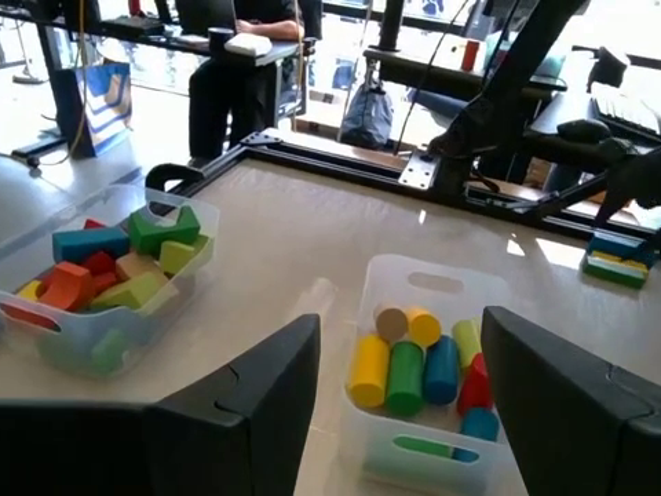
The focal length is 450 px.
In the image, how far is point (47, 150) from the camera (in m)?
2.72

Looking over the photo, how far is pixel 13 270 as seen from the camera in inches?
15.93

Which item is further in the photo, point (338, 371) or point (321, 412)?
point (338, 371)

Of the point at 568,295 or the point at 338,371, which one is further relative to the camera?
the point at 568,295

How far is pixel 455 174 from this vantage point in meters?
0.72

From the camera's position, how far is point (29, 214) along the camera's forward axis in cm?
219.9

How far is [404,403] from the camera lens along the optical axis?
14.24 inches

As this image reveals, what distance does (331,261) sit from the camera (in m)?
0.57

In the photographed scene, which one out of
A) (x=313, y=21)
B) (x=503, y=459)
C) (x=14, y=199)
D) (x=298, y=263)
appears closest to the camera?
(x=503, y=459)

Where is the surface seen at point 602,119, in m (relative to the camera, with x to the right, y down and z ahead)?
(0.618, -0.293, 0.991)

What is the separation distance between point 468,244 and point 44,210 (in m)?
2.29

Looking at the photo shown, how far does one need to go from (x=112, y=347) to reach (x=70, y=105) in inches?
111.15

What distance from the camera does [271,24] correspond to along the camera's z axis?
2262mm

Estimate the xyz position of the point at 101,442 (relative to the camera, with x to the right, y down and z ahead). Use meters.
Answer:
(-0.018, 0.015, 0.035)

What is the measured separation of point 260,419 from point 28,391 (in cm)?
39.3

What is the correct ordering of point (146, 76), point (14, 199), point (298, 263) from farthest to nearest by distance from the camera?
point (146, 76)
point (14, 199)
point (298, 263)

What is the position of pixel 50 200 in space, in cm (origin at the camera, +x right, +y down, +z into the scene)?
(-144.3, -24.4, 232.8)

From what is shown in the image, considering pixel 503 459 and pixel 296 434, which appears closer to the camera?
pixel 296 434

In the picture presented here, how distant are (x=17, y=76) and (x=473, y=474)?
433.1 centimetres

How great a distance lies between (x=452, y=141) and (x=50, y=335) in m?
0.58

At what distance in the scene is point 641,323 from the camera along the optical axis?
531 mm

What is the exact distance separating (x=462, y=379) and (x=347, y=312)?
147 mm

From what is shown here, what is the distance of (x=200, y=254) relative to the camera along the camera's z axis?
0.45 meters
